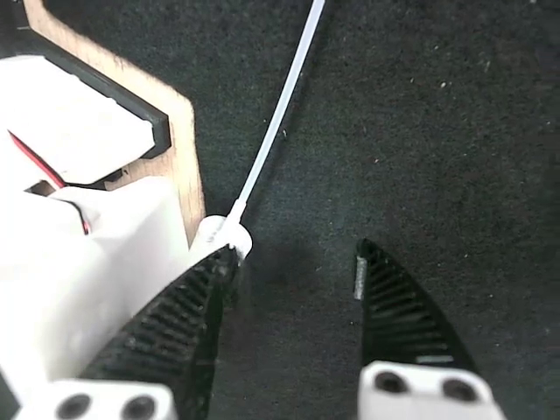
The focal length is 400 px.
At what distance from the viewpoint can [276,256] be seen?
17.5 centimetres

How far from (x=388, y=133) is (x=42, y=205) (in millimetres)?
120

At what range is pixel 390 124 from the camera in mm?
141

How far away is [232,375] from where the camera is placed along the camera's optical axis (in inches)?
8.48

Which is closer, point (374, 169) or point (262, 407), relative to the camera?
point (374, 169)

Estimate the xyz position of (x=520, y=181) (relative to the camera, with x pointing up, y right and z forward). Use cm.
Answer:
(0.9, 8.8, 14.3)

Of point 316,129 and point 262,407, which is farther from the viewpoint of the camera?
point 262,407

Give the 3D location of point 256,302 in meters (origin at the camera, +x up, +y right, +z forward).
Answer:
(-0.046, -0.009, 0.189)

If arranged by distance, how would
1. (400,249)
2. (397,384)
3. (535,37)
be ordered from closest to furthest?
(397,384) → (535,37) → (400,249)

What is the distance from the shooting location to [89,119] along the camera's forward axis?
148mm

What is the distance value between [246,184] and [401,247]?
69 millimetres

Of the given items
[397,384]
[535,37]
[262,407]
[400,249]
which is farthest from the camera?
[262,407]

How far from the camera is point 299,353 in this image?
20.0cm

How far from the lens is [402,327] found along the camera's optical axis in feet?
0.299

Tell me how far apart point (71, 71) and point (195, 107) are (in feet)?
0.156

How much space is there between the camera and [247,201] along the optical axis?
0.165 m

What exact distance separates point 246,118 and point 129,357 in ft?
0.306

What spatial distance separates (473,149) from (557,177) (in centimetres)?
3.1

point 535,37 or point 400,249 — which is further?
point 400,249

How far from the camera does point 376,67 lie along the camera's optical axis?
0.438 ft

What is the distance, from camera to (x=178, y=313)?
9.8 centimetres

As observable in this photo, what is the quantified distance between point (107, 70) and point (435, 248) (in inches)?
5.73

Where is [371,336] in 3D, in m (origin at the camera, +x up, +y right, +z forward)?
(-0.030, 0.022, 0.090)
